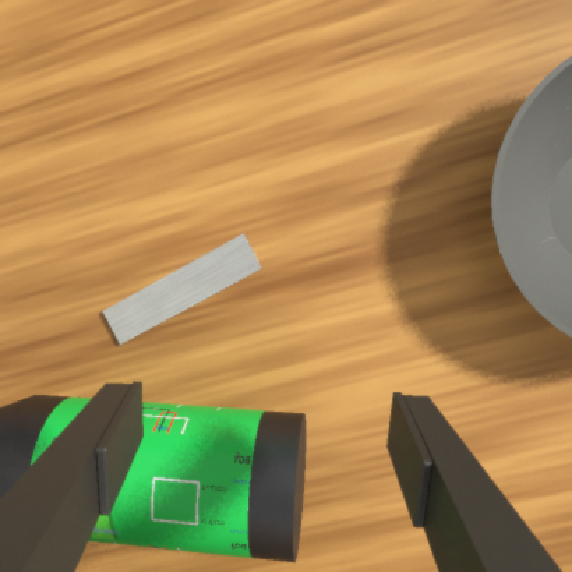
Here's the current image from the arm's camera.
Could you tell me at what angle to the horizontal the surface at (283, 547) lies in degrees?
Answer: Approximately 29 deg.
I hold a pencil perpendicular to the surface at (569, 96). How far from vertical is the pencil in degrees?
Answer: Approximately 48 deg.
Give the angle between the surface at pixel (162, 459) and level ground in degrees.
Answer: Approximately 32 deg.
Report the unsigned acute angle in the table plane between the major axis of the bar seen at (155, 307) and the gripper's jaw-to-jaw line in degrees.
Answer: Approximately 31 deg.
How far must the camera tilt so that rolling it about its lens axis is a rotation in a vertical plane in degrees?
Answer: Approximately 83 deg.
